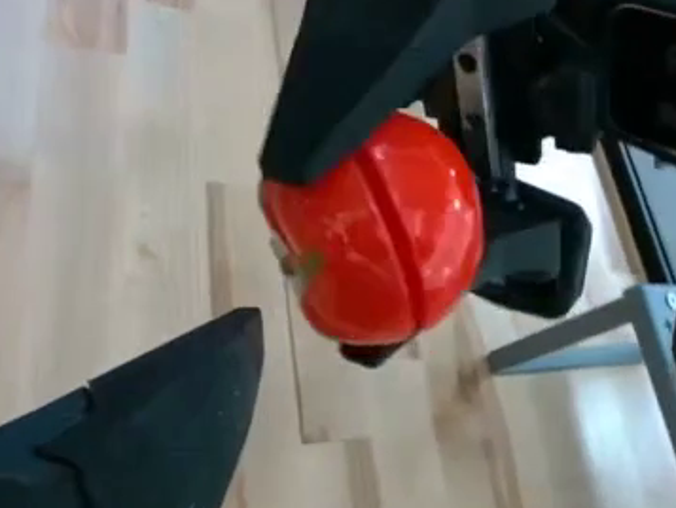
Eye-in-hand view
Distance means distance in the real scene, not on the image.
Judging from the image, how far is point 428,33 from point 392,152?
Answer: about 1.0 inches
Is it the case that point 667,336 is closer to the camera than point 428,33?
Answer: nope
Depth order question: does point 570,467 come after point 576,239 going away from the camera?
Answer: yep
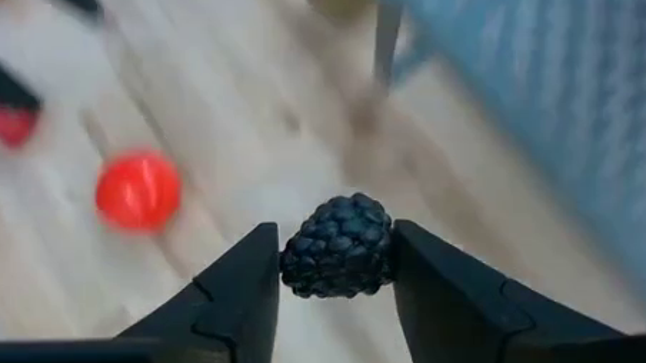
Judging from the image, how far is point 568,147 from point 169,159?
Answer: about 9.8 inches
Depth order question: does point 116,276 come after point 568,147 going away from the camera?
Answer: yep
